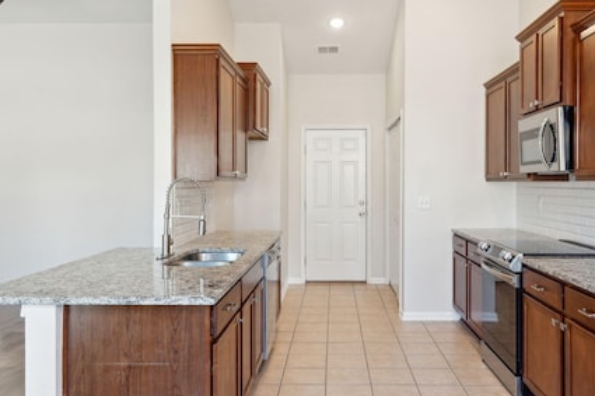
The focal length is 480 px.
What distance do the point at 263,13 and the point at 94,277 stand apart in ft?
12.9

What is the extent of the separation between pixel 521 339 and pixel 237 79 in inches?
114

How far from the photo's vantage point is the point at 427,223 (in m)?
4.58

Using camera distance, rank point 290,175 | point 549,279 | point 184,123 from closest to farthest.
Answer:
1. point 549,279
2. point 184,123
3. point 290,175

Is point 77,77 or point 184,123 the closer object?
point 184,123

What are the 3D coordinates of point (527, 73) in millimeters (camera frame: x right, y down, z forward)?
(1600, -868, 3186)

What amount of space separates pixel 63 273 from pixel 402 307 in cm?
325

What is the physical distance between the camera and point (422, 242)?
458cm

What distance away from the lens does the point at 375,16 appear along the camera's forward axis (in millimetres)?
5269

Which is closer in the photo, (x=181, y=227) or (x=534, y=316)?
(x=534, y=316)

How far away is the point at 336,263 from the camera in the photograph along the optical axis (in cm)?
656

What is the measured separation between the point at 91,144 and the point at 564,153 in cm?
476

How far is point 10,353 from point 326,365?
2531 mm

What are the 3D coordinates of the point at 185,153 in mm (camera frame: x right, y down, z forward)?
(-769, -315, 3373)

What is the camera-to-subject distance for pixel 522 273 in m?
2.84

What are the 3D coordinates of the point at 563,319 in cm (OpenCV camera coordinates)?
(133, 61, 233)

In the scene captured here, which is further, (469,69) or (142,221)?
(142,221)

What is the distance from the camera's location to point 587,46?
8.21ft

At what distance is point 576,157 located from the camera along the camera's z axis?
2651 millimetres

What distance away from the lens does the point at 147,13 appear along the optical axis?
5.22 m

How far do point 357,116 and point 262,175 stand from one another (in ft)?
5.69

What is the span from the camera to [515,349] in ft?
9.59

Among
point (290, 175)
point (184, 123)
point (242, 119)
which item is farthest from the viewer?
point (290, 175)
